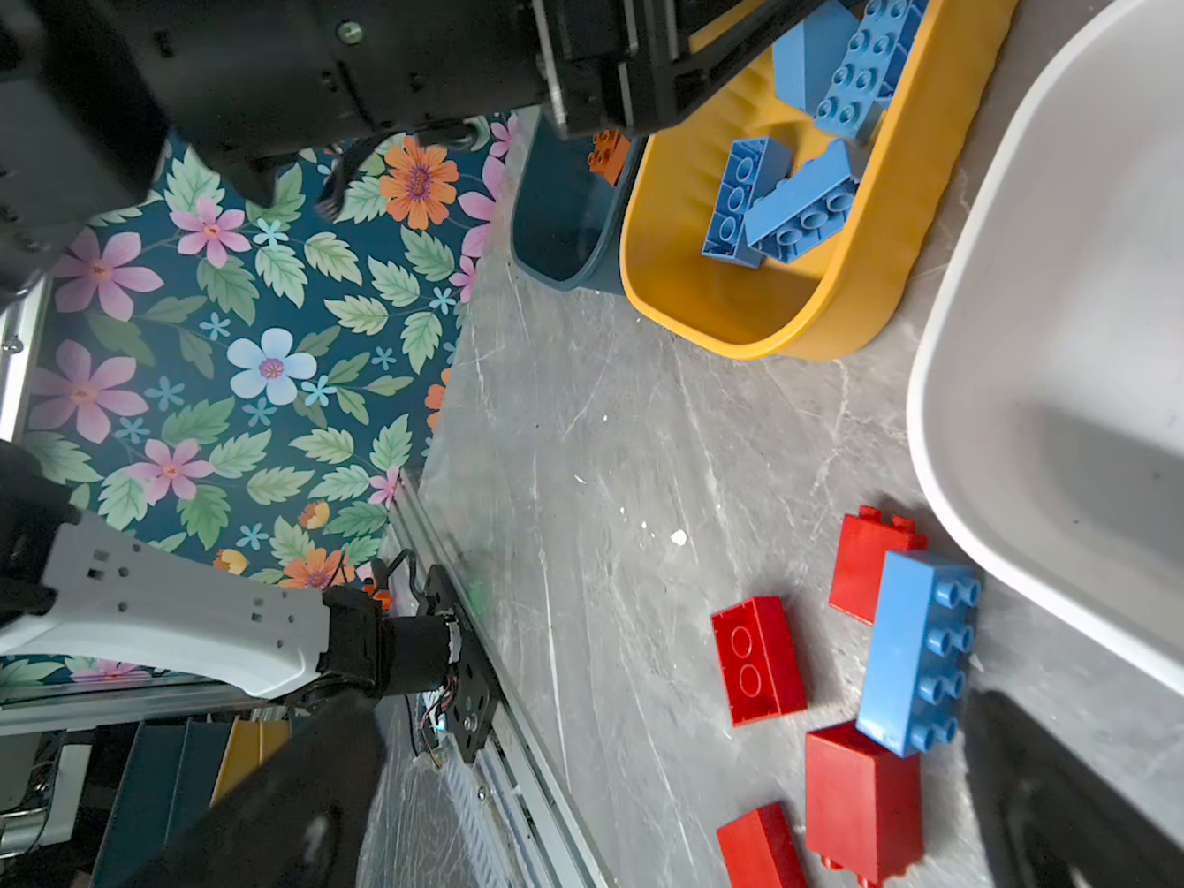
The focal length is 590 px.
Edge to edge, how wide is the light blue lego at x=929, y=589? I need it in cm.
3.5 cm
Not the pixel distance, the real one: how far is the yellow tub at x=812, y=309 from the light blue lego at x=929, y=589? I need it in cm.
10.4 cm
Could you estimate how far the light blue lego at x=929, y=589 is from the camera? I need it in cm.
21.2 cm
